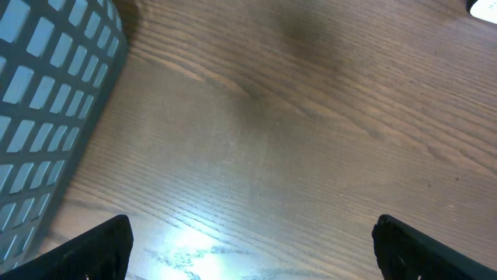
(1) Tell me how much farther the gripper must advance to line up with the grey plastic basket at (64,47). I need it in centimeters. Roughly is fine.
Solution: Approximately 14 centimeters.
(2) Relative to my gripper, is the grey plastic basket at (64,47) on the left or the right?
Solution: left
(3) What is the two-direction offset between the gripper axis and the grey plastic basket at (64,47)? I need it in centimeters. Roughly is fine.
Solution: Left by 15 centimeters, up by 5 centimeters.
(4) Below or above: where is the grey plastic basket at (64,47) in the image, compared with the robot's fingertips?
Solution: Above.
